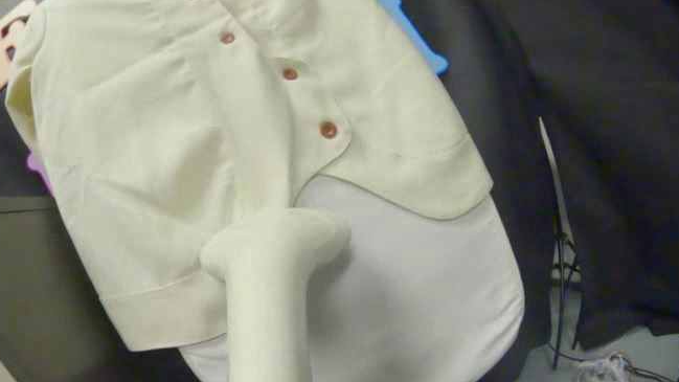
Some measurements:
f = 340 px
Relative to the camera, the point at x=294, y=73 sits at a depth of 0.323 m.
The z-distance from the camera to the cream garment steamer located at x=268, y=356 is 0.113 m.
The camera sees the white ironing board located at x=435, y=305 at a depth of 0.306 m.
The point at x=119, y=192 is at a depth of 0.253 m.
